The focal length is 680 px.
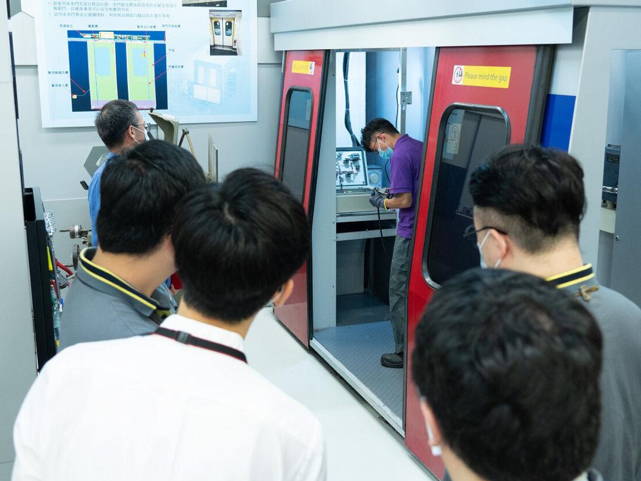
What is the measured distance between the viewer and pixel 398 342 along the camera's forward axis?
452cm

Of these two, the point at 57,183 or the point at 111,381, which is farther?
the point at 57,183

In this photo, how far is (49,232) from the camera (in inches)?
110

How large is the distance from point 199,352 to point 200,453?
17 centimetres

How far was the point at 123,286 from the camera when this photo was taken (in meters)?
1.65

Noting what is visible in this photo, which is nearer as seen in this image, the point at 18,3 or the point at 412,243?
the point at 412,243

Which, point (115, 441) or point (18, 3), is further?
point (18, 3)

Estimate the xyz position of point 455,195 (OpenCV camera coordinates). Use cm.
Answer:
(60, -20, 304)

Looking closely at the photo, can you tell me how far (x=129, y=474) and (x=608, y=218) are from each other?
243 cm

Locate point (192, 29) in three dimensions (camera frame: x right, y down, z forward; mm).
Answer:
(-986, -1629, 5272)

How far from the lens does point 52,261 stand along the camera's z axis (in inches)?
109

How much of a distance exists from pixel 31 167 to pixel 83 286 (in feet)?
12.4

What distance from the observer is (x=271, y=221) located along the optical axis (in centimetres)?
125

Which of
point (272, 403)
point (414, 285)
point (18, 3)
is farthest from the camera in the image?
point (18, 3)

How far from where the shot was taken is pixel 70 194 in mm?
5161

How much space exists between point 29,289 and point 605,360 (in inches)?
76.0

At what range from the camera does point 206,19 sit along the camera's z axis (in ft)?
17.3

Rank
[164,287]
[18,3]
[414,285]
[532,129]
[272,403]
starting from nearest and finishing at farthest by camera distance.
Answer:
[272,403], [164,287], [532,129], [414,285], [18,3]

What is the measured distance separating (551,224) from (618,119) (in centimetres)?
138

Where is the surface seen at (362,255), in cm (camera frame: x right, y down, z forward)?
(35, 13, 573)

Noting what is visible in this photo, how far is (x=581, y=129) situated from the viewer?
7.63ft

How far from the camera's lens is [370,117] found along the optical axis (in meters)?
5.61

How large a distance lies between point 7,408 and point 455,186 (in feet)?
6.60
